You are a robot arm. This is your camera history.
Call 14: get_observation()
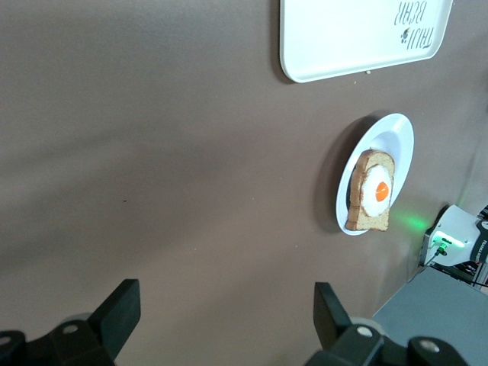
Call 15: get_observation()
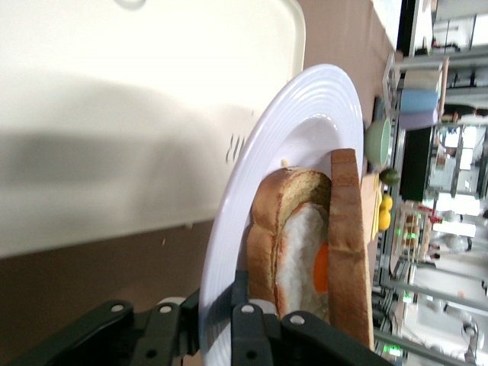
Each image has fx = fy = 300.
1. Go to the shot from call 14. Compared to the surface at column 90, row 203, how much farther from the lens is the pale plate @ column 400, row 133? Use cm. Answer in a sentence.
Taking the surface at column 90, row 203 as the reference, the pale plate @ column 400, row 133 is farther away by 24.1cm.
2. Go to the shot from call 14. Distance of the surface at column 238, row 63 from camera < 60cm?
yes
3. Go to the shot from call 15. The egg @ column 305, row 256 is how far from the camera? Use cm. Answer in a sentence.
The depth of the egg @ column 305, row 256 is 18.7cm.
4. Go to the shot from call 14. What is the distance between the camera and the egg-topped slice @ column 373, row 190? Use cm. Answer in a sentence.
The distance from the camera to the egg-topped slice @ column 373, row 190 is 49.2cm.
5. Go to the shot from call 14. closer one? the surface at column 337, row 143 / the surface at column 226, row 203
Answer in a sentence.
Out of the surface at column 337, row 143 and the surface at column 226, row 203, closest to the camera is the surface at column 226, row 203.
